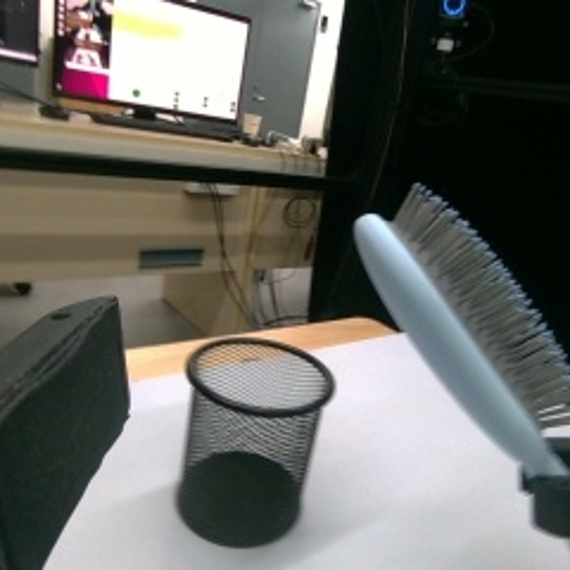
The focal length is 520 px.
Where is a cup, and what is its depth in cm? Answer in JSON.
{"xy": [262, 385], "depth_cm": 34.3}
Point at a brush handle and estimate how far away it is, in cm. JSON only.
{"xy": [419, 309], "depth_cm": 17.9}
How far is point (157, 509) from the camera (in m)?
0.32
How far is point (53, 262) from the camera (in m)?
1.40
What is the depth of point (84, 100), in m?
1.59
